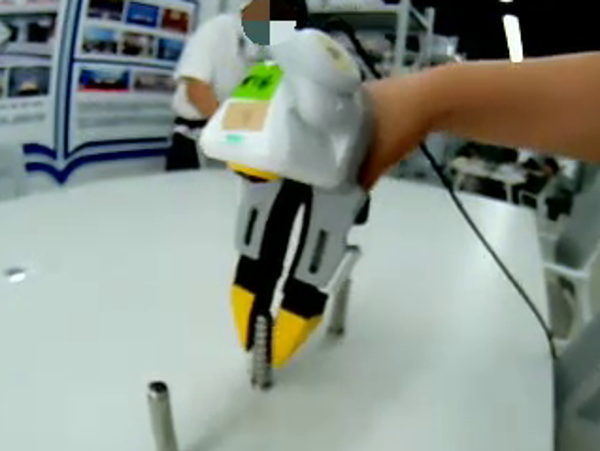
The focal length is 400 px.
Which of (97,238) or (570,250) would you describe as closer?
(97,238)

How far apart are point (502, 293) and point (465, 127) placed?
345mm

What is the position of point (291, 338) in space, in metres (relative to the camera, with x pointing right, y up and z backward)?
(-0.006, -0.070, -0.242)

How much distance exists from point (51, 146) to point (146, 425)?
7.205 ft

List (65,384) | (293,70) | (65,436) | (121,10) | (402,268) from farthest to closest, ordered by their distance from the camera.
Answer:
(121,10), (402,268), (65,384), (65,436), (293,70)

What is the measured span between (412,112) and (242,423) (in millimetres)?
221

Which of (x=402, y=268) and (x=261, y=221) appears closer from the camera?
(x=261, y=221)

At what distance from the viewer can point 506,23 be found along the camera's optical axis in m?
3.851

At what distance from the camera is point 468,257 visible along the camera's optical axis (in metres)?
0.655

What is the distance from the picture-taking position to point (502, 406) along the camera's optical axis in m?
0.259

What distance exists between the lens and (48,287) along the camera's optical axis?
39.0 centimetres

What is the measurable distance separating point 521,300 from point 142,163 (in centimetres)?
240.7

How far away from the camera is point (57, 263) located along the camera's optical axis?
0.464 metres

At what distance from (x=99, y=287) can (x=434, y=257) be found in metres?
0.502

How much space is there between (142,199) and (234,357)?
0.671m

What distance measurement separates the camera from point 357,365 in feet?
1.007

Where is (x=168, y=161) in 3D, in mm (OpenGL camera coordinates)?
(-527, 271, -1549)

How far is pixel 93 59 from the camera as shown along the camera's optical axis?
196.4 centimetres

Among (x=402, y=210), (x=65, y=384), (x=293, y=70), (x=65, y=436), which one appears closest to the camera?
(x=293, y=70)

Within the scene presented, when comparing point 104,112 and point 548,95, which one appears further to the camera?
point 104,112

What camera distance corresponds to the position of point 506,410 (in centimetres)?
25.4

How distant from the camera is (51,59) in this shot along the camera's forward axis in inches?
68.80

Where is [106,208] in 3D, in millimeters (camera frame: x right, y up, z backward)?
(-404, 47, -771)
